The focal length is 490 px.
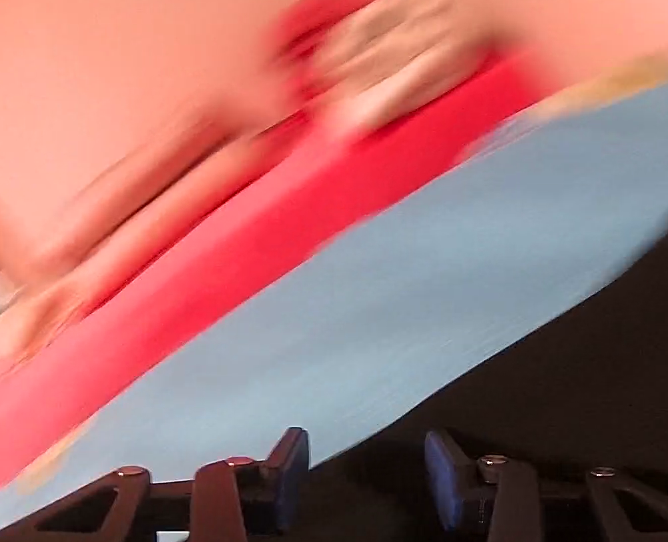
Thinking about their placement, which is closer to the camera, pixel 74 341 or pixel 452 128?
pixel 452 128

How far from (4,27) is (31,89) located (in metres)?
0.236

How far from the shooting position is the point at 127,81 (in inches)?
49.14

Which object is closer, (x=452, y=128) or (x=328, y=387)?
(x=328, y=387)

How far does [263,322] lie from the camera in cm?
32.4

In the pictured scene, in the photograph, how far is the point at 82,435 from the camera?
0.384 metres

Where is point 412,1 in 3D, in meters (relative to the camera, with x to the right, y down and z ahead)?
(0.107, -0.393, 0.644)

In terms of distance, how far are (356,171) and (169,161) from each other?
37.0cm

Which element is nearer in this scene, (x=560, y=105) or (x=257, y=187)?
(x=560, y=105)

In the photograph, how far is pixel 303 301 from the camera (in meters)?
0.312

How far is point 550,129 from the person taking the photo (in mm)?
289

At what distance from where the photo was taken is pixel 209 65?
4.098 ft

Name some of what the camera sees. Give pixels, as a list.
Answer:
- pants (655, 353)

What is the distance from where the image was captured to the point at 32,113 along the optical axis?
49.43 inches

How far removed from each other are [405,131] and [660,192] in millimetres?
548

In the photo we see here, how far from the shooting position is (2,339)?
3.690 feet

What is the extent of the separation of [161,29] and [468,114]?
0.941 metres

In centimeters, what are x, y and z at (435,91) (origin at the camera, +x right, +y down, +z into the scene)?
(14.6, -26.9, 69.7)
